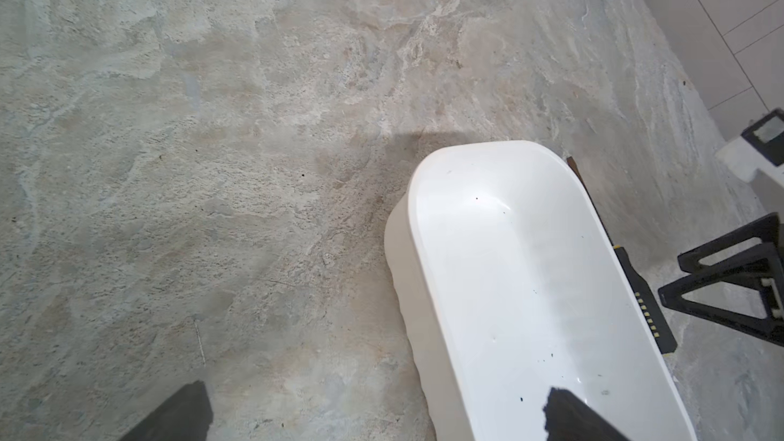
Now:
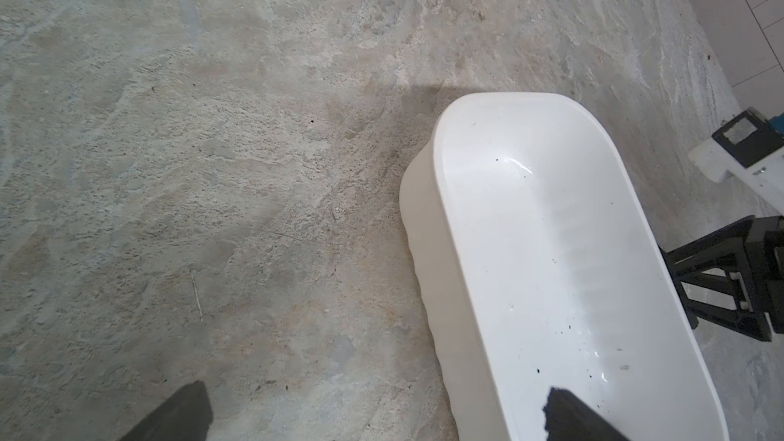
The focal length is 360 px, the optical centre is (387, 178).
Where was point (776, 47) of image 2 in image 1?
[749, 69]
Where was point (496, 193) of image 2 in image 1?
[477, 230]
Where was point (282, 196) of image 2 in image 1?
[276, 247]
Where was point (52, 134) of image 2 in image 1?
[73, 204]
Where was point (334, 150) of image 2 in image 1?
[323, 200]
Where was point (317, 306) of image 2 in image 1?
[309, 348]
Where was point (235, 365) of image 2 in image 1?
[235, 406]
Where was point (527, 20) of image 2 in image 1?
[503, 64]
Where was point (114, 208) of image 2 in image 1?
[127, 267]
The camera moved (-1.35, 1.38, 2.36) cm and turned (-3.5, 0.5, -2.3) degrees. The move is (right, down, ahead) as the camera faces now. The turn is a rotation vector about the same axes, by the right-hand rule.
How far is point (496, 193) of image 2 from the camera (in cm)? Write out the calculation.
In image 1: (477, 230)
Lens distortion: small
Without the rotation = (477, 230) rotated by (3.5, -0.5, 2.3) degrees = (471, 211)
Disparity in x = 471 - 496 = -25 px
Pixels from centre = 471 - 387 = 84 px
Depth = (focal length · move right - pixels from centre · move ahead) / disparity = (360 · (-1.35) - 84 · 2.36) / (-25) = (-486 - 198.24) / (-25) = -684.24 / (-25) = 27.4 cm
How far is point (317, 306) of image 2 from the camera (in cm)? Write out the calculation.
In image 1: (309, 348)
Lens distortion: small, but non-square pixels can throw off triangulation
Depth ≈ 19.5 cm
